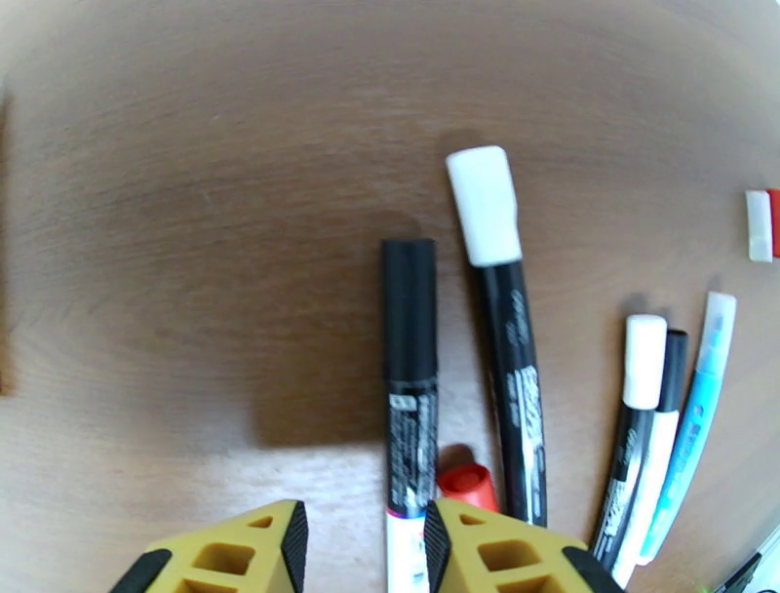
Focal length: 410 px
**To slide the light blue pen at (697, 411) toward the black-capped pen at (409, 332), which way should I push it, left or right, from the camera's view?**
Left.

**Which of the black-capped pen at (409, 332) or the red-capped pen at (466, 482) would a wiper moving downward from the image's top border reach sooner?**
The black-capped pen.

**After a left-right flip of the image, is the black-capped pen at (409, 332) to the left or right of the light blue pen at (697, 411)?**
Right.

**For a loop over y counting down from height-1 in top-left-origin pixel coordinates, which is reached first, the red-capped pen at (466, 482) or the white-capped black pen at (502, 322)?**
The red-capped pen.

